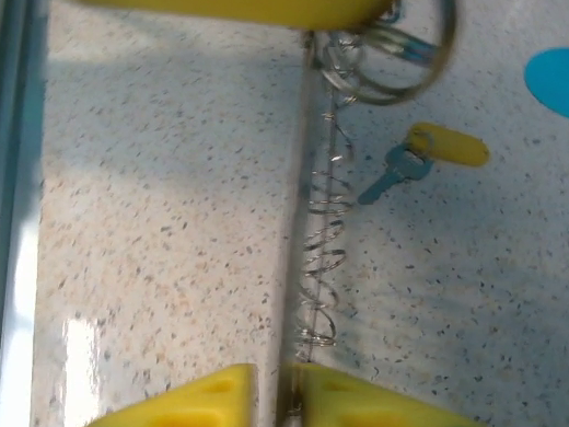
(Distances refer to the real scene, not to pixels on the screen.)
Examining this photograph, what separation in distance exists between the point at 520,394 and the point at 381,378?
0.060 m

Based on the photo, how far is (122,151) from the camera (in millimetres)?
258

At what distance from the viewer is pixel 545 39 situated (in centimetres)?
32.3

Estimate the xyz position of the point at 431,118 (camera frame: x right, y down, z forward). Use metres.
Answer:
(0.093, -0.060, 0.277)

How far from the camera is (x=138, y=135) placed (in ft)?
0.872

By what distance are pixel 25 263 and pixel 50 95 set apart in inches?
4.98

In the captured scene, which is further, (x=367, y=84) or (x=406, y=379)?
(x=367, y=84)

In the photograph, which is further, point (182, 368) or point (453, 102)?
point (453, 102)

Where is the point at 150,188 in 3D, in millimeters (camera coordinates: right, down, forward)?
(-77, -14, 243)

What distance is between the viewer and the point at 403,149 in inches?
10.26

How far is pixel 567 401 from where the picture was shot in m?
0.184

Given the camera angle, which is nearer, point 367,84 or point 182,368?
point 182,368

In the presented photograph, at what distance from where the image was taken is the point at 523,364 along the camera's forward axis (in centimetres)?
19.3

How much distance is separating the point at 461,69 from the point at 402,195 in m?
0.122

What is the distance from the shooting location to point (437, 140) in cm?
26.2

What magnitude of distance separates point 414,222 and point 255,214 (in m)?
0.086

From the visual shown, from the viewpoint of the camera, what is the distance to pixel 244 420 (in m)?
0.071

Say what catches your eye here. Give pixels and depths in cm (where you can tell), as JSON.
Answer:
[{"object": "keyring", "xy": [420, 153]}, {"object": "key", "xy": [446, 143], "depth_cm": 26.2}]
